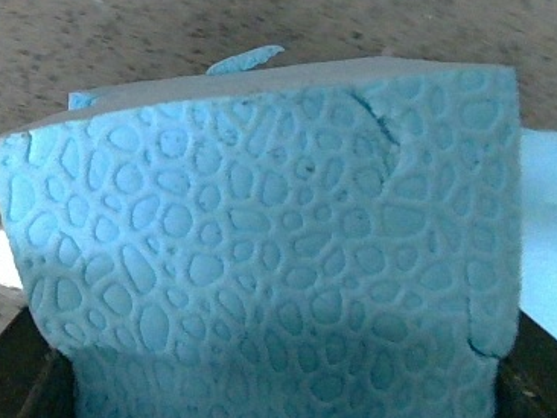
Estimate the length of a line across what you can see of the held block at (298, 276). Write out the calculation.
Physical size ≈ 5.8 cm
Endpoints: (20, 276), (519, 276)
Apparent size = 519 - 20 = 499 px
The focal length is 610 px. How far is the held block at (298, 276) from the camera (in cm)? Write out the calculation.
Distance from the camera = focal length · physical size / apparent size = 610 · 5.8 / 499 = 7.1 cm
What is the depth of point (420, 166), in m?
0.07
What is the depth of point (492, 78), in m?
0.07
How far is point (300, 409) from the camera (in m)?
0.07
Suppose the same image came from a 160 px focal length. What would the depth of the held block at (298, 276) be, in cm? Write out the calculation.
Distance from the camera = focal length · physical size / apparent size = 160 · 5.8 / 499 = 1.9 cm
